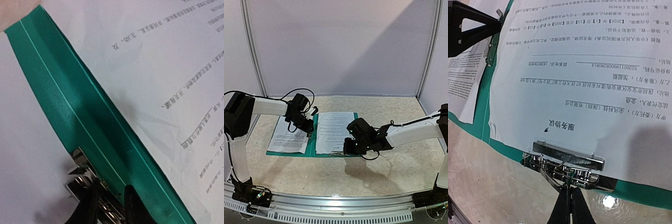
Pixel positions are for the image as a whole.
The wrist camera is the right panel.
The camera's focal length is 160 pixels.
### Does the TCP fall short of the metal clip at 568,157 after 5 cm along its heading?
No.

